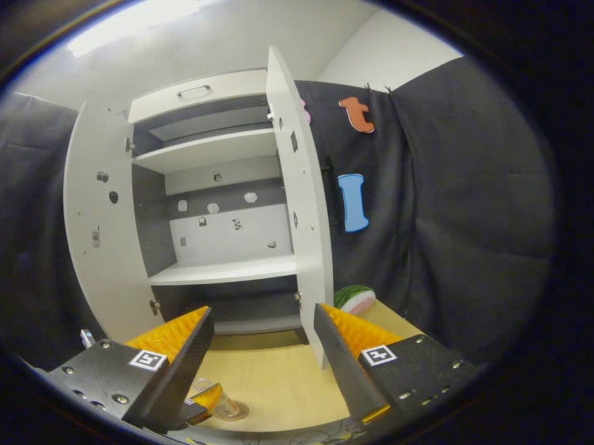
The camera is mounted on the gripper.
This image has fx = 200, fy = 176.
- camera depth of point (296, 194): 397 millimetres
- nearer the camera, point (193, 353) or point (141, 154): Point (193, 353)
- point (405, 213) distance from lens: 1027 millimetres
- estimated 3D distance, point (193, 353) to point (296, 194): 356 millimetres
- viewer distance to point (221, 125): 688 millimetres
